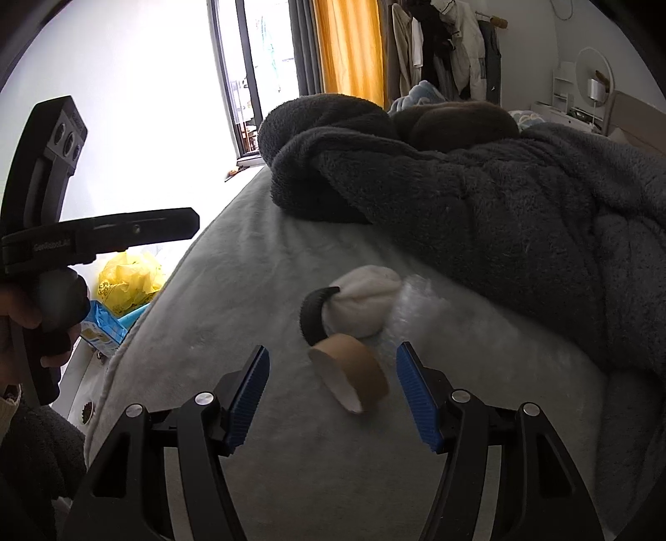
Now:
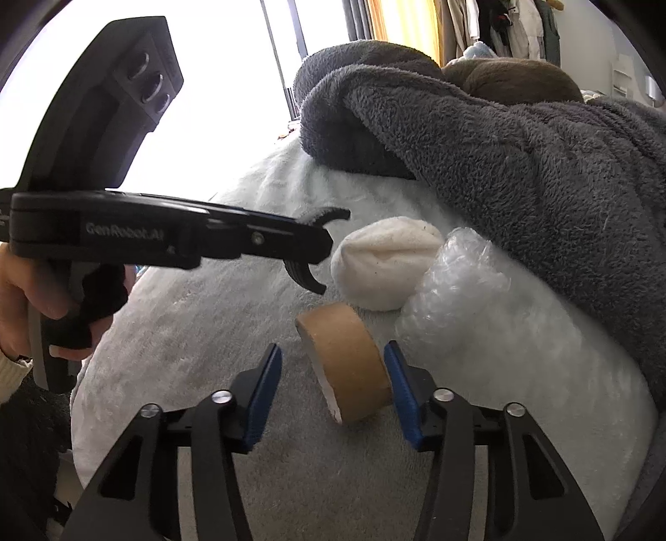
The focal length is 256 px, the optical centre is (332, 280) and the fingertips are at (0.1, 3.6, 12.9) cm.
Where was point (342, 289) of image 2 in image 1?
[333, 326]
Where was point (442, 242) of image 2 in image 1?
[401, 285]
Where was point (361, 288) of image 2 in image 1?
[348, 324]
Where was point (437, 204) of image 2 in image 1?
[392, 245]
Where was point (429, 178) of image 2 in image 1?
[386, 228]
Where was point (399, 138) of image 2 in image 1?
[361, 197]
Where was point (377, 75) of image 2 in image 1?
[342, 140]
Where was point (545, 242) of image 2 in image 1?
[480, 268]
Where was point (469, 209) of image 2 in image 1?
[419, 250]
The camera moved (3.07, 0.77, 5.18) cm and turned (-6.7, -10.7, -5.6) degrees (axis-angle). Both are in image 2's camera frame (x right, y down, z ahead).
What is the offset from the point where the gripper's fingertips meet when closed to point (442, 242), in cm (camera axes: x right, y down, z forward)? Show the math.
Match in image 1: (401, 285)
Lens distortion: too large to triangulate
Depth by eye ~ 12.5 cm
Right of the camera ~ 5.8 cm
Down from the camera ~ -2.0 cm
From the fingertips = (right, down, depth) - fingertips = (5.8, -2.0, 12.5) - (0.1, 3.6, 12.9) = (5.7, -5.6, -0.4) cm
Would closing now pinch that exact spot? no
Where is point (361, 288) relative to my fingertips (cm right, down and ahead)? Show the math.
Match in image 1: (348, 324)
Lens distortion: small
Without the rotation = (348, 324) rotated by (6.7, 10.7, 5.6) degrees = (394, 298)
Parallax in x = 394 - 361 = 33 px
Pixels from centre = 394 - 332 = 62 px
Depth = (focal length * move right - pixels from centre * move ahead) / parallax = (256 * 3.07 - 62 * 5.18) / 33 = (785.92 - 321.16) / 33 = 464.76 / 33 = 14.1 cm
Right of the camera = (x - centre x) * depth / focal length = (361 - 332) * 14.1 / 256 = 1.6 cm
Down from the camera = (y - centre y) * depth / focal length = (288 - 280) * 14.1 / 256 = 0.4 cm
From the fingertips = (right, down, depth) - fingertips = (1.6, 0.4, 14.1) - (0.1, 3.6, 12.9) = (1.5, -3.2, 1.2) cm
Would closing now pinch that exact spot? no
